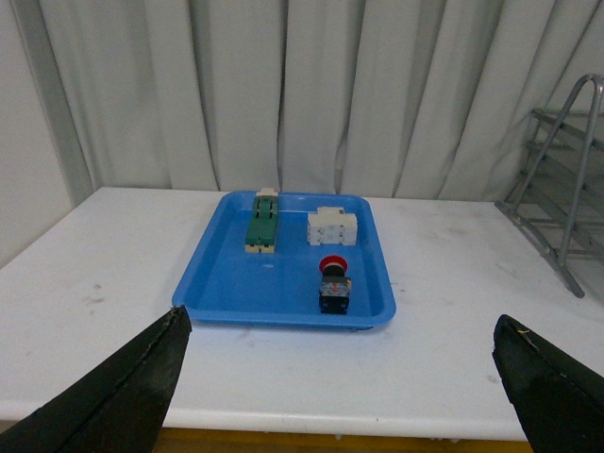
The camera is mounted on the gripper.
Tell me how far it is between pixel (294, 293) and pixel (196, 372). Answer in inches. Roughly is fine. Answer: 6 in
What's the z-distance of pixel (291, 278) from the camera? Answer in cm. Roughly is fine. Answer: 53 cm
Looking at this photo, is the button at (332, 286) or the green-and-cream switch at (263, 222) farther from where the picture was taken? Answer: The green-and-cream switch
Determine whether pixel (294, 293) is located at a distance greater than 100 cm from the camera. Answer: No
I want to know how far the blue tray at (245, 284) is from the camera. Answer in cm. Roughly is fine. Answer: 52 cm
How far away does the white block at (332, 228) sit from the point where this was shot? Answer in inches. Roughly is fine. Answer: 23 in
